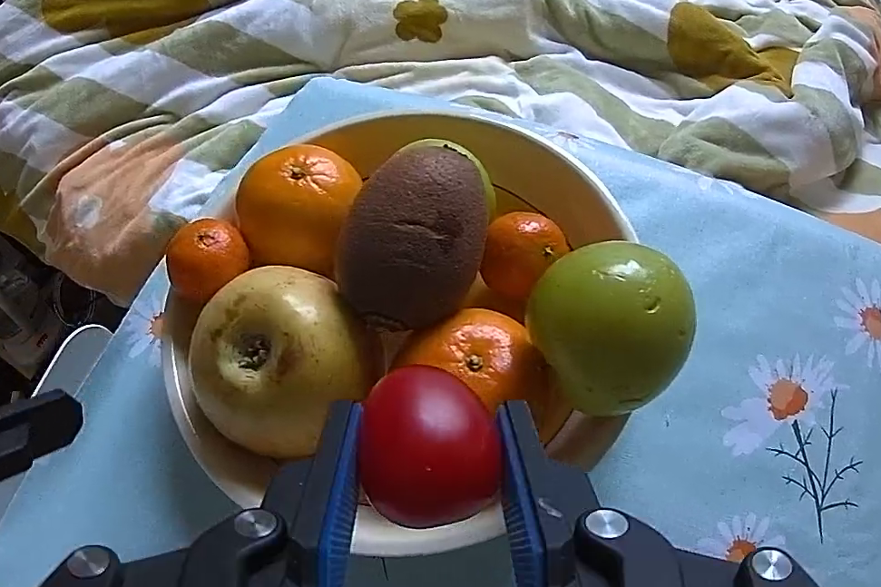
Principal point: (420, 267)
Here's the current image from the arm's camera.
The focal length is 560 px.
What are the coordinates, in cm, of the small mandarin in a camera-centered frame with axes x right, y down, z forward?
(-8.5, -0.7, 21.0)

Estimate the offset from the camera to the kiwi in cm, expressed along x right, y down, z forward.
(-0.3, -1.3, 17.7)

